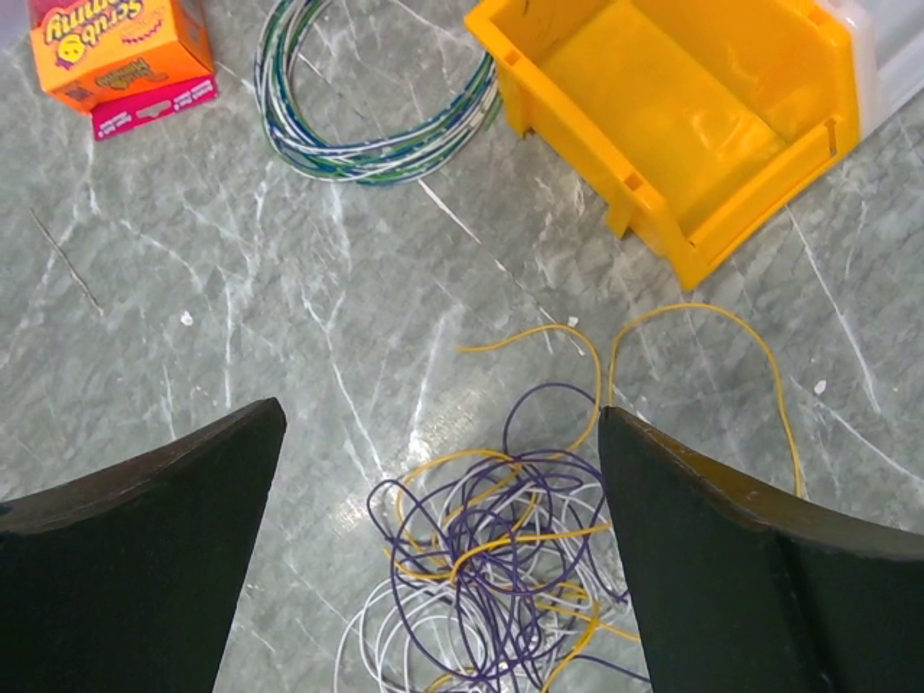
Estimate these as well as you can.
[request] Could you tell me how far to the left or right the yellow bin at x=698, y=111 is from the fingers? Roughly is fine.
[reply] 0.15 metres right
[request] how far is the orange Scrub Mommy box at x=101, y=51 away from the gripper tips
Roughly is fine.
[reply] 0.38 metres
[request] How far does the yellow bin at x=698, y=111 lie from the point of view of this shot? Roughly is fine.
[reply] 0.34 metres
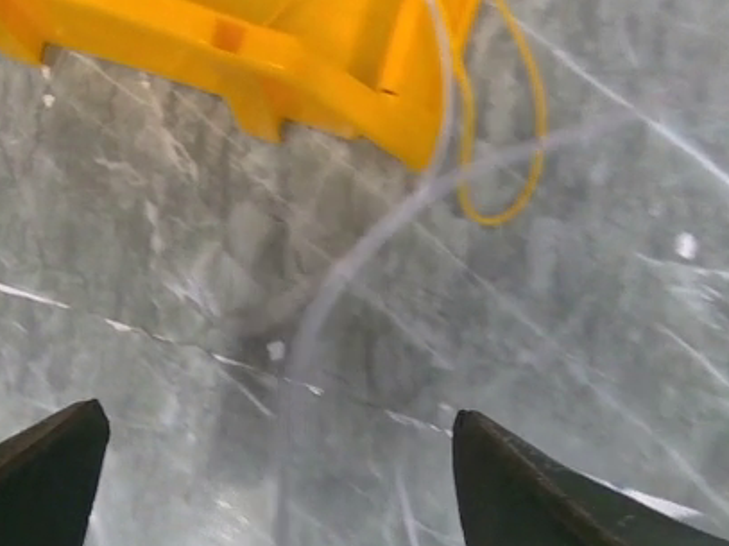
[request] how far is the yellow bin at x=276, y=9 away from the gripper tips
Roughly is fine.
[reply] 0.16 metres
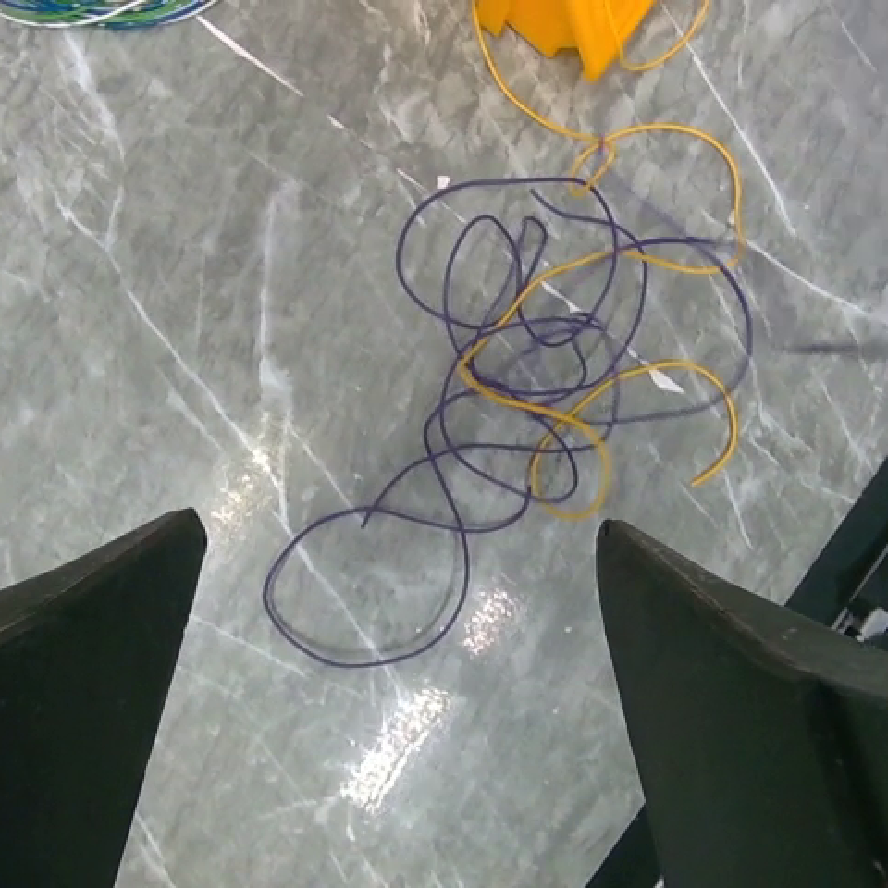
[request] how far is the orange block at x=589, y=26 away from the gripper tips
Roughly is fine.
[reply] 0.25 metres
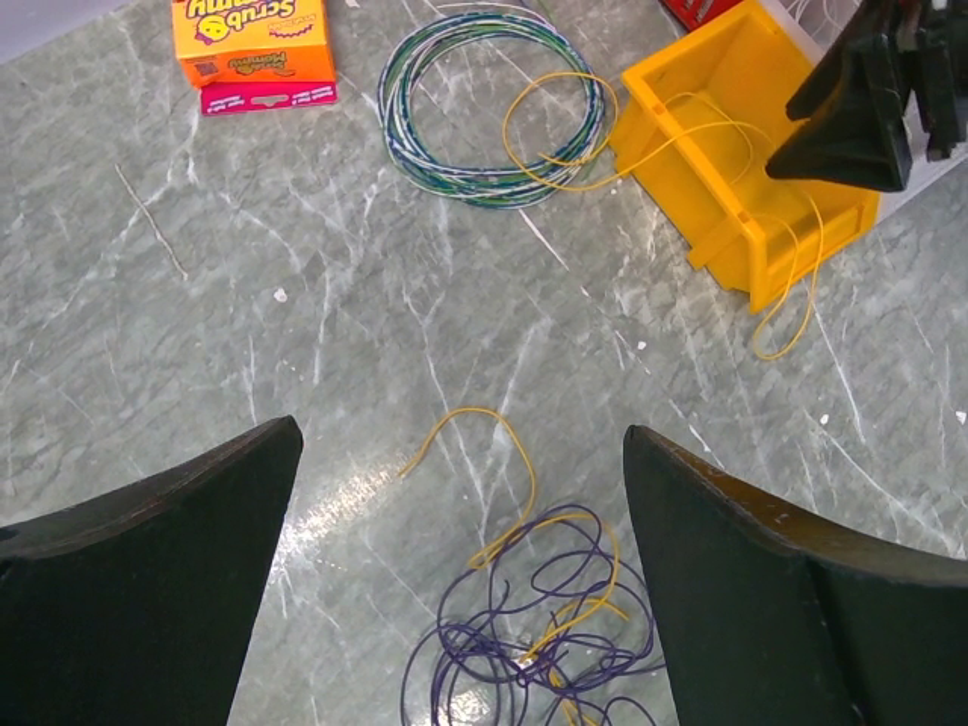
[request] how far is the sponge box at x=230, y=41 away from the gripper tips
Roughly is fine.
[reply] 0.40 metres
